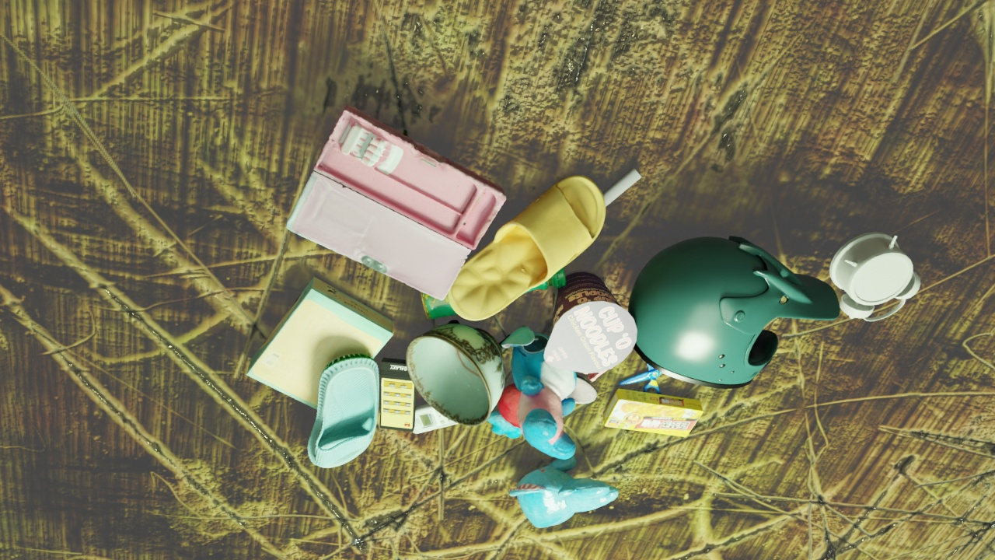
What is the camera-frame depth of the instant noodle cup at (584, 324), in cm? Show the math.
Opposite edges: (595, 275), (569, 370)
Physical span across the view: about 14.6 cm
Apparent span = sqrt((595 - 569)^2 + (370 - 275)^2) = 98 px
Focal length: about 710 px
Depth = focal length * physical span / apparent span = 710 * 14.6 / 98 = 105.8 cm
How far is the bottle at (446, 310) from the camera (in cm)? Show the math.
Opposite edges: (423, 307), (565, 282)
Physical span across the view: about 21.1 cm
Apparent span = sqrt((565 - 423)^2 + (307 - 282)^2) = 144 px
Depth = focal length * physical span / apparent span = 710 * 21.1 / 144 = 104.0 cm
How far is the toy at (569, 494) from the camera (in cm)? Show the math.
Opposite edges: (530, 522), (615, 488)
Physical span across the view: about 16.0 cm
Apparent span = sqrt((615 - 530)^2 + (522 - 488)^2) = 92 px
Depth = focal length * physical span / apparent span = 710 * 16.0 / 92 = 123.5 cm
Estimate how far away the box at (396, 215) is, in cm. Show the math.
Opposite edges: (316, 162), (476, 248)
Physical span across the view: about 23.4 cm
Apparent span = sqrt((476 - 316)^2 + (248 - 162)^2) = 182 px
Depth = focal length * physical span / apparent span = 710 * 23.4 / 182 = 91.3 cm
